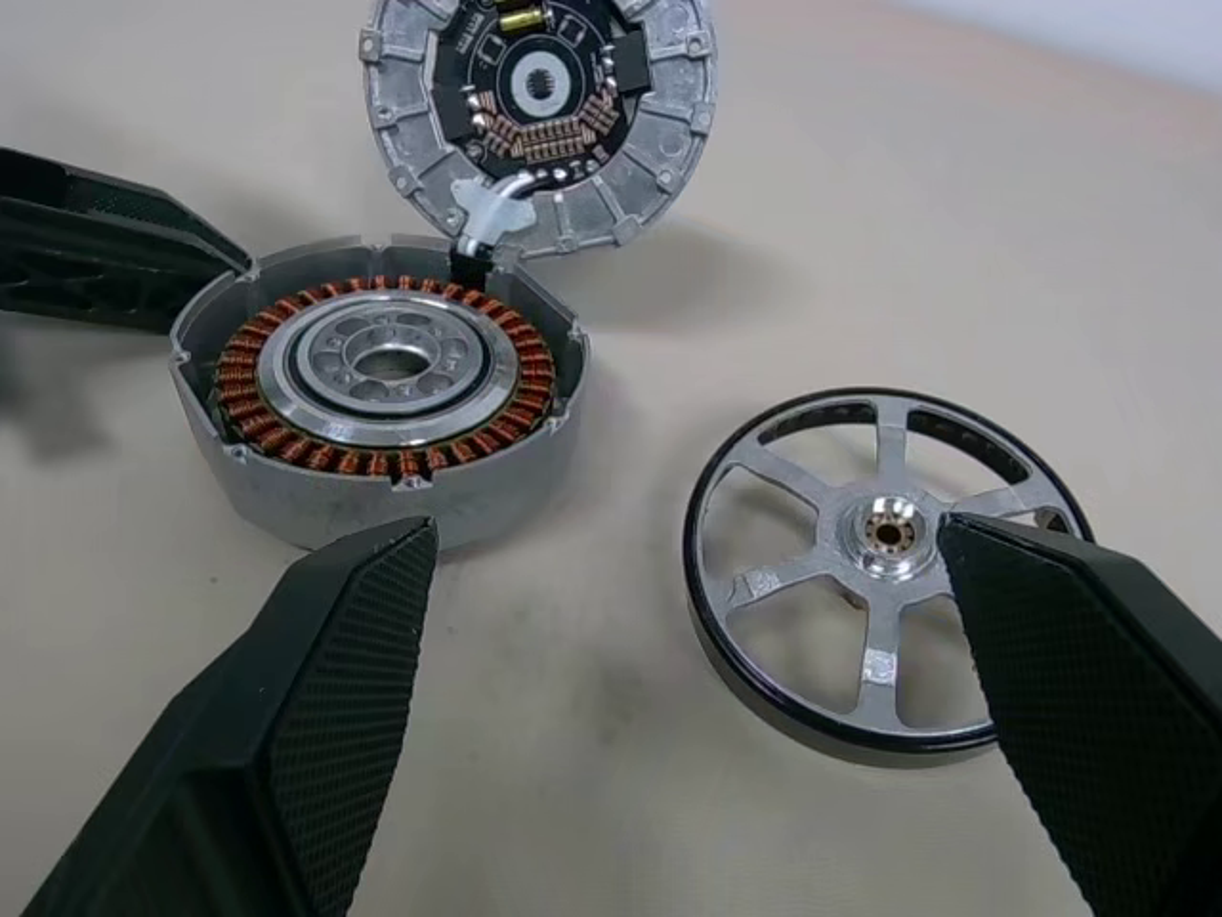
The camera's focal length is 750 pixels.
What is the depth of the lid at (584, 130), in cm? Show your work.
Real span ~ 8.9 cm
Endpoints: (375, 130), (709, 130)
Apparent span = 709 - 375 = 334 px
Depth = focal length * real span / apparent span = 750 * 8.9 / 334 = 20.0 cm
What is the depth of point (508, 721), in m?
0.14
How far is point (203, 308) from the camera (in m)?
0.17
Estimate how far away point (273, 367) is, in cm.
16.9
